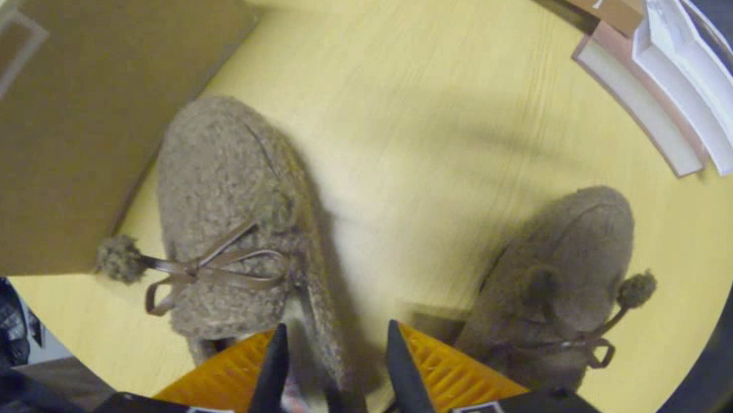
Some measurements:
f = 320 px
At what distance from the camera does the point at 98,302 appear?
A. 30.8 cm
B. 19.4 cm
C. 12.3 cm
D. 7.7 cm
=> B
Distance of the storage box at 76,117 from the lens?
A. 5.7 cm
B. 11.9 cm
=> B
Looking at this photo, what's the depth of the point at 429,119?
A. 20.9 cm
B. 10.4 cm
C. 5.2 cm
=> A
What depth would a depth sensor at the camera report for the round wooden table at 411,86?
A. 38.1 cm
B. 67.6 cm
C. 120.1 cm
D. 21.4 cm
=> D
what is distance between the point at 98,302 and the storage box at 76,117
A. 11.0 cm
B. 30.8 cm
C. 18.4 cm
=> C
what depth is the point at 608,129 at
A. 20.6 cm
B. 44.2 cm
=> A
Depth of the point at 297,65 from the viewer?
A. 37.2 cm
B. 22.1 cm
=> B
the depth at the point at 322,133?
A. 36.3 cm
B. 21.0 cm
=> B
